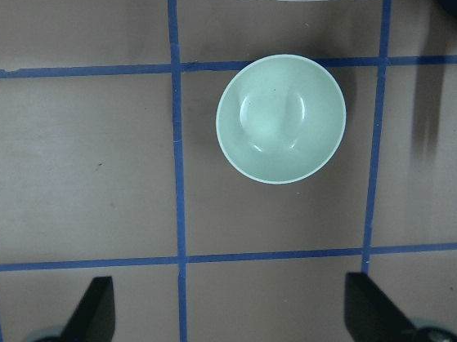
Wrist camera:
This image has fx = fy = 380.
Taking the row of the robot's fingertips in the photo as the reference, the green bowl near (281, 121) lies above it.
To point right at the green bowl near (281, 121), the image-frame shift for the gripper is up.
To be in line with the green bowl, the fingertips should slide 81 mm to the right.
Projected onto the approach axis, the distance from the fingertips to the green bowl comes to 284 mm.
